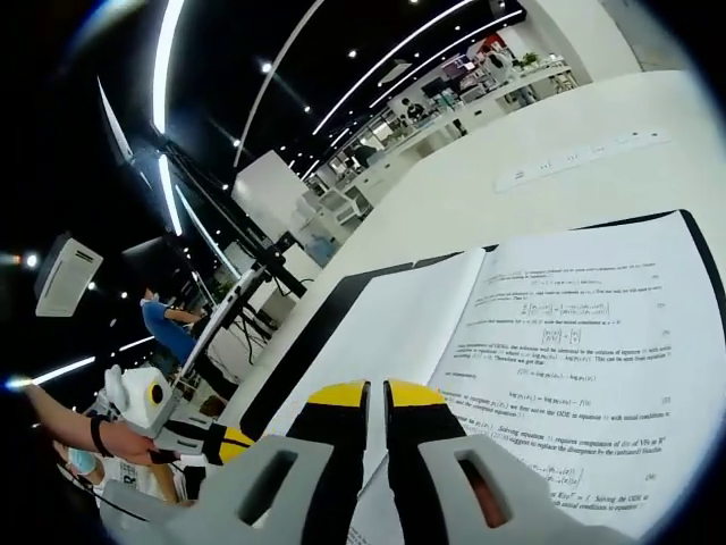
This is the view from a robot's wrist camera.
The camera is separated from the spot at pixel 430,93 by 162.8 inches.
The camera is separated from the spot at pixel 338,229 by 137.6 inches.
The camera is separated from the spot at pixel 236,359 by 60.6 inches.
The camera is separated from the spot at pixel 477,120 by 62.9 inches.
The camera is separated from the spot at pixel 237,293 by 15.5 inches.
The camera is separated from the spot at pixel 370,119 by 188.3 inches.
